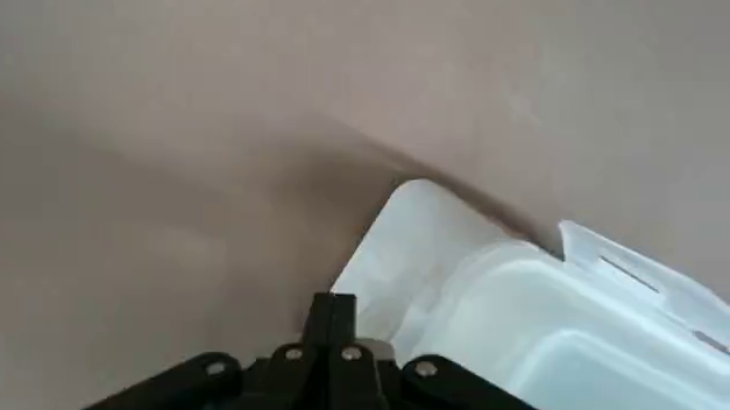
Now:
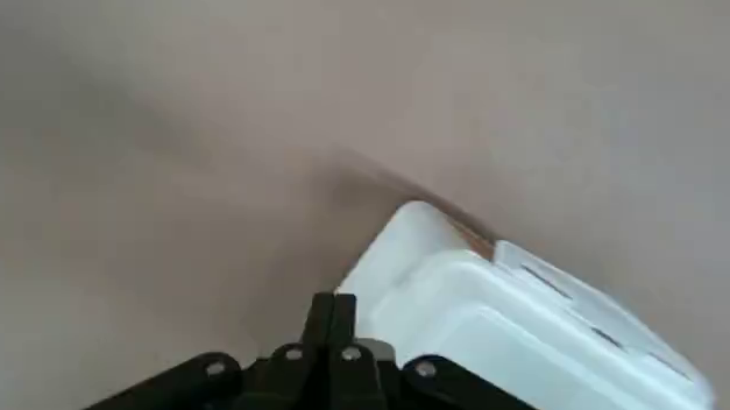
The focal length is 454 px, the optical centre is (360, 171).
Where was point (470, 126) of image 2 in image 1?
[481, 76]
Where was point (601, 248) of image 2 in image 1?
[641, 219]
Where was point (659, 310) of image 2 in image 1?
[706, 286]
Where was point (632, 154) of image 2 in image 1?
[676, 99]
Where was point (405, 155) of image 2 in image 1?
[400, 121]
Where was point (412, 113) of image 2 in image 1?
[405, 63]
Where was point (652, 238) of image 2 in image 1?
[698, 201]
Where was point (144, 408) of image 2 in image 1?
on the gripper
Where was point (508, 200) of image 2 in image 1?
[531, 170]
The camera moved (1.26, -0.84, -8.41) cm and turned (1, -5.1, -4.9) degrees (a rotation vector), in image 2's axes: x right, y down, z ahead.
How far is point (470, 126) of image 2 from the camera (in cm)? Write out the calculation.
Match in image 1: (481, 76)
Lens distortion: small
Corrected for the turn = (481, 76) rotated by (-1, 5.1, 4.9) degrees = (533, 94)
Parallax in x = 533 − 470 = 63 px
Pixels from centre = 533 − 360 = 173 px
Depth = (focal length × move right − pixels from centre × move ahead) ÷ parallax = (454 × 1.26 − 173 × (-8.41)) ÷ 63 = (572.04 − (-1454.93)) ÷ 63 = 2026.97 ÷ 63 = 32.2 cm
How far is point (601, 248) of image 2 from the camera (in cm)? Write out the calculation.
Match in image 1: (641, 219)
Lens distortion: small
Corrected for the turn = (641, 219) rotated by (-1, 5.1, 4.9) degrees = (695, 257)
Parallax in x = 695 − 601 = 94 px
Pixels from centre = 695 − 360 = 335 px
Depth = (focal length × move right − pixels from centre × move ahead) ÷ parallax = (454 × 1.26 − 335 × (-8.41)) ÷ 94 = (572.04 − (-2817.35)) ÷ 94 = 3389.39 ÷ 94 = 36.1 cm
